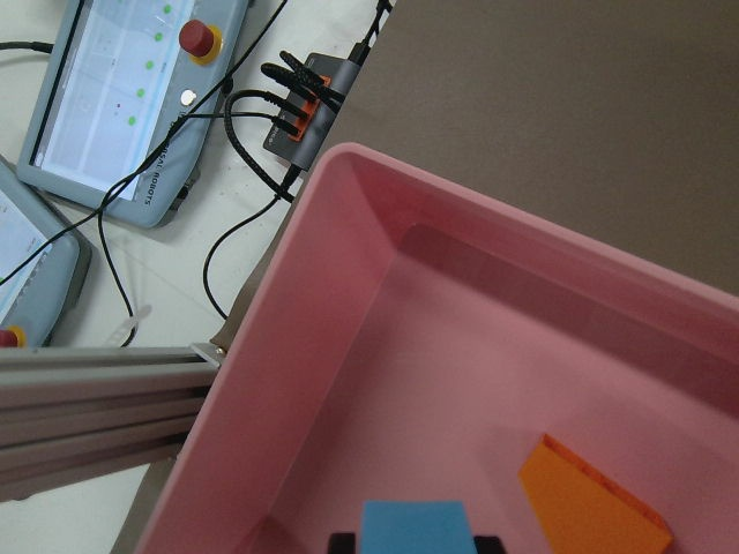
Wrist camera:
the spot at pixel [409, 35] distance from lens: 13 in
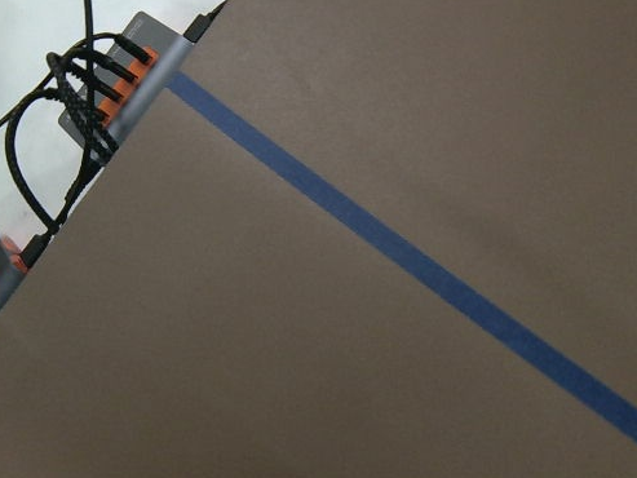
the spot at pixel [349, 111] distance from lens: 10 in
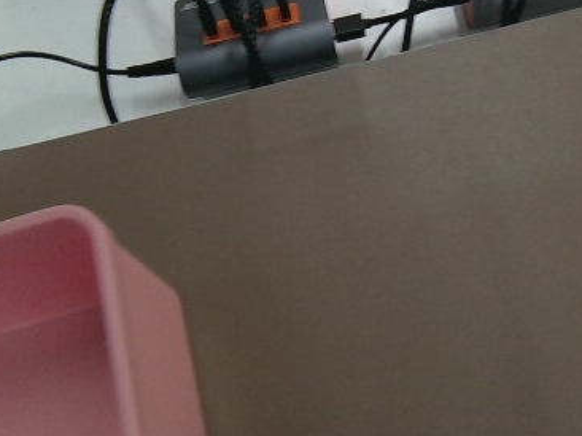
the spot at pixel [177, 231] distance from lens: 13 in
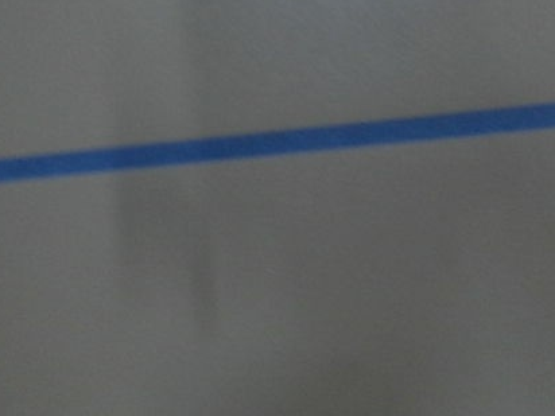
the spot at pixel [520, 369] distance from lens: 9 in
